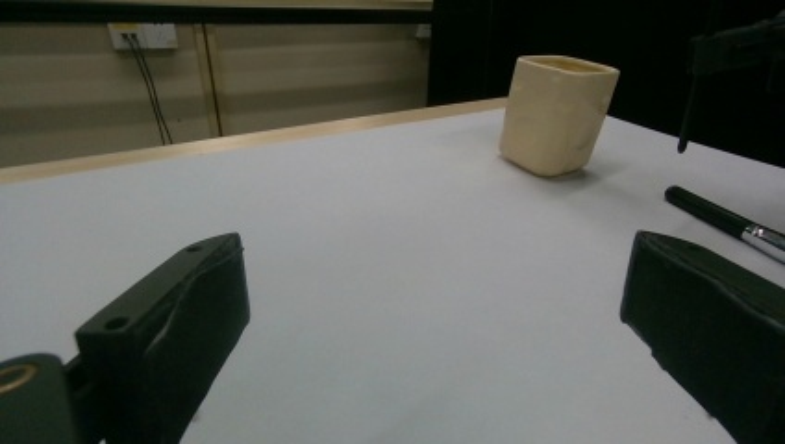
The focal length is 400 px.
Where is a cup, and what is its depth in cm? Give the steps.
Location: (563, 87)
Endpoints: (508, 104), (599, 127)
Apparent size = sqrt((599 - 508)^2 + (127 - 104)^2) = 94 px
True size: about 9.5 cm
Depth = focal length * true size / apparent size = 400 * 9.5 / 94 = 40.4 cm
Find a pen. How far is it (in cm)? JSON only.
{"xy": [722, 219], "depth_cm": 35.4}
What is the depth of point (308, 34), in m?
1.471
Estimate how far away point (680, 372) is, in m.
0.075
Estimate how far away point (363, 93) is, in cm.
172.6
